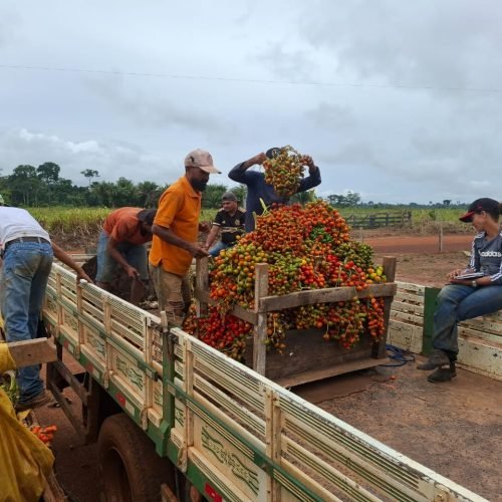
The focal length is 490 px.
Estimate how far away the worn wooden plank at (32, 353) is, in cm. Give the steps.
Opposite edges: (10, 355), (56, 349)
Physical size ≈ 22.6 cm
Size in the image = sqrt((56 - 10)^2 + (355 - 349)^2) = 46 px
Depth = focal length * physical size / size in the image = 490 * 22.6 / 46 = 240.7 cm
